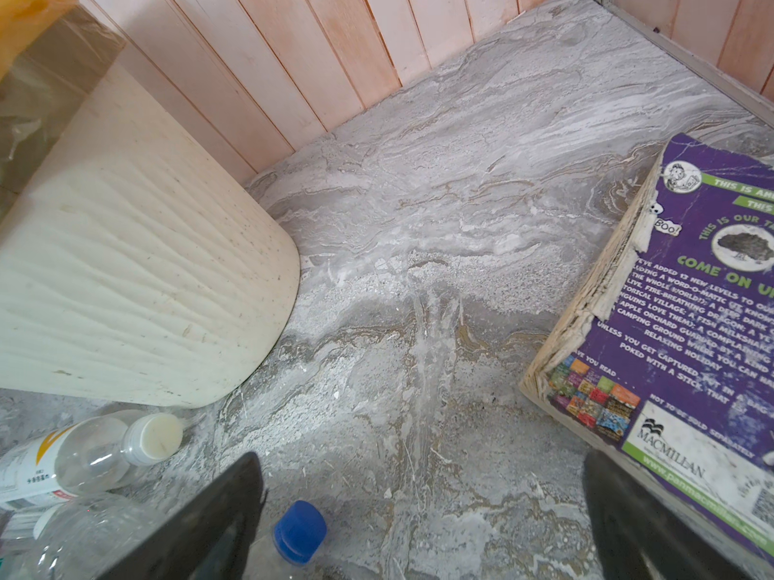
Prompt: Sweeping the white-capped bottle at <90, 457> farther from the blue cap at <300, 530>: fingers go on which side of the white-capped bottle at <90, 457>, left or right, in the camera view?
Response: Right

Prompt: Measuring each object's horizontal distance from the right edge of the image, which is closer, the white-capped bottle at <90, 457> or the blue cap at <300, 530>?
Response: The blue cap

